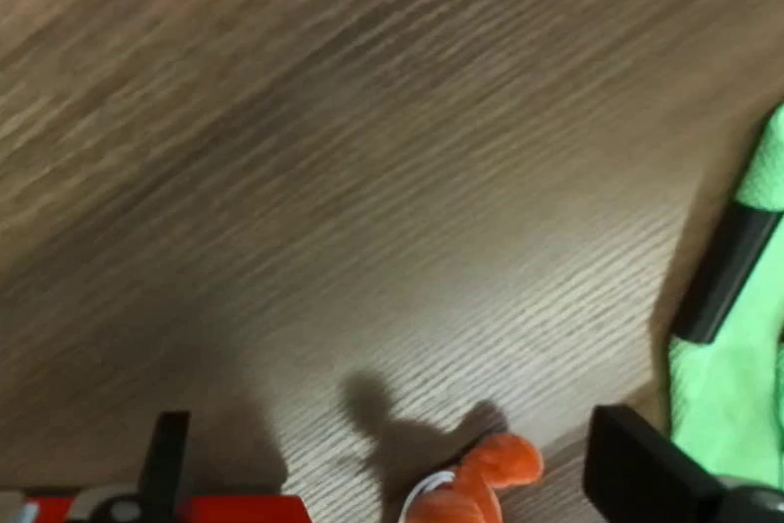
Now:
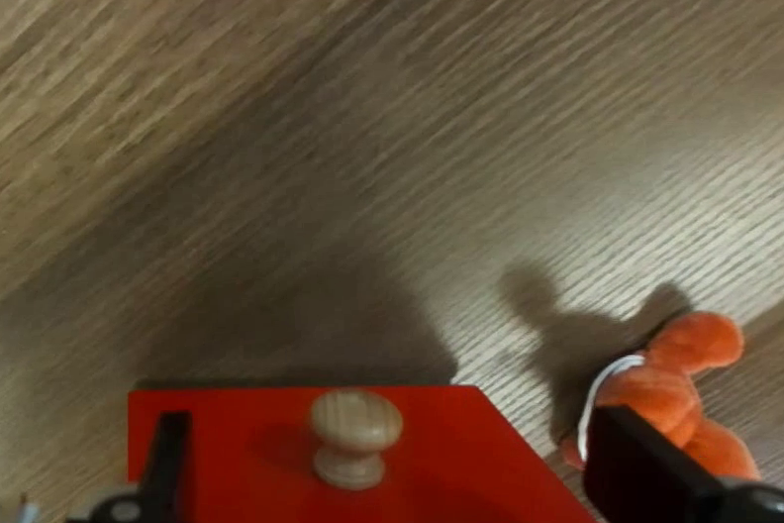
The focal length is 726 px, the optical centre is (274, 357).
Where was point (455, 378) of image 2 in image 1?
[284, 486]
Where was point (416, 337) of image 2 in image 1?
[243, 449]
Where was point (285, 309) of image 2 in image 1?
[112, 422]
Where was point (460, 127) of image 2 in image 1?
[278, 265]
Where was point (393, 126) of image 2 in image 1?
[213, 262]
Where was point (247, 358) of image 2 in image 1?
[75, 465]
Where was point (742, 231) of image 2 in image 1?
[544, 362]
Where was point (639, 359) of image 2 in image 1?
[450, 475]
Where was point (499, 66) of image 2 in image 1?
[312, 215]
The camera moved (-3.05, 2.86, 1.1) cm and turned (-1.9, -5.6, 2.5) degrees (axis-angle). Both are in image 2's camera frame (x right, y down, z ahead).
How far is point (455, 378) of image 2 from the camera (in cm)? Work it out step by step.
Match in image 1: (284, 486)
Lens distortion: small
With the camera's turn undone = (284, 486) rotated by (1.9, 5.6, -2.5) degrees = (360, 460)
Shift in x = 360 - 455 = -95 px
Pixels from centre = 360 - 274 = 86 px
Depth = (focal length × move right - pixels from centre × move ahead) / shift = (726 × (-3.05) - 86 × 1.1) / (-95) = (-2214.3 - 94.6) / (-95) = -2308.9 / (-95) = 24.3 cm
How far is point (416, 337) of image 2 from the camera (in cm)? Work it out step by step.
Match in image 1: (243, 449)
Lens distortion: small
With the camera's turn undone = (243, 449) rotated by (1.9, 5.6, -2.5) degrees = (317, 424)
Shift in x = 317 - 416 = -99 px
Pixels from centre = 317 - 274 = 43 px
Depth = (focal length × move right - pixels from centre × move ahead) / shift = (726 × (-3.05) - 43 × 1.1) / (-99) = (-2214.3 - 47.3) / (-99) = -2261.6 / (-99) = 22.8 cm
